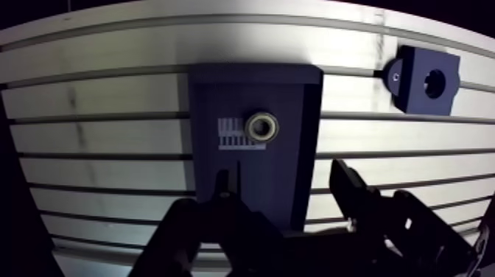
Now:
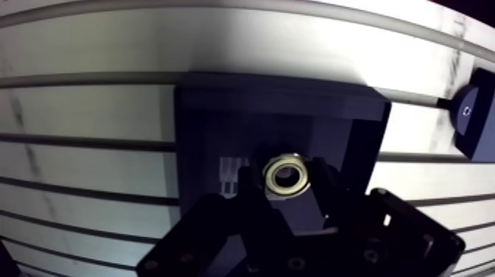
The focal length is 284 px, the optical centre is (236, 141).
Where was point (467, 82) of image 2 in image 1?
[394, 56]
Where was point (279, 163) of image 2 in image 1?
[255, 118]
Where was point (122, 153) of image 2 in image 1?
[152, 122]
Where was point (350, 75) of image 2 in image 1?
[299, 58]
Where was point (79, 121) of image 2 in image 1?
[121, 101]
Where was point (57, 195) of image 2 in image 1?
[98, 162]
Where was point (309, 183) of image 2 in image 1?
[276, 132]
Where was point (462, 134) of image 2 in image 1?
[397, 95]
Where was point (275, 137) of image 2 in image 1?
[253, 102]
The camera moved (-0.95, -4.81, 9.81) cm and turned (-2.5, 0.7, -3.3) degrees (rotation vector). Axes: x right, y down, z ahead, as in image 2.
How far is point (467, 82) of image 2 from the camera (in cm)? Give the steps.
Same point in image 1: (394, 56)
Lens distortion: too large to triangulate
Depth ~ 16.9 cm
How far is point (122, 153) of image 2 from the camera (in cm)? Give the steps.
Same point in image 1: (152, 122)
Lens distortion: too large to triangulate
Depth ~ 19.9 cm
